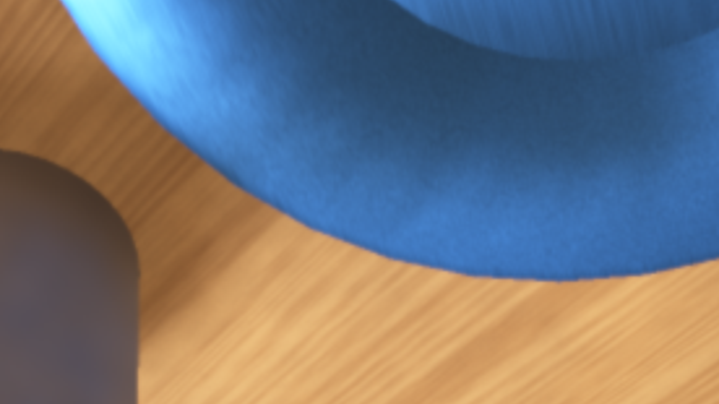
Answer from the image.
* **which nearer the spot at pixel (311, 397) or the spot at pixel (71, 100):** The spot at pixel (71, 100).
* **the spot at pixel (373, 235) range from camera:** 19.9 centimeters.
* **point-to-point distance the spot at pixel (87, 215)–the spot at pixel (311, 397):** 8.0 centimeters.
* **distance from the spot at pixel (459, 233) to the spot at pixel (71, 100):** 8.5 centimeters.
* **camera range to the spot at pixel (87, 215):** 19.5 centimeters.
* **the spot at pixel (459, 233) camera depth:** 20.1 centimeters.
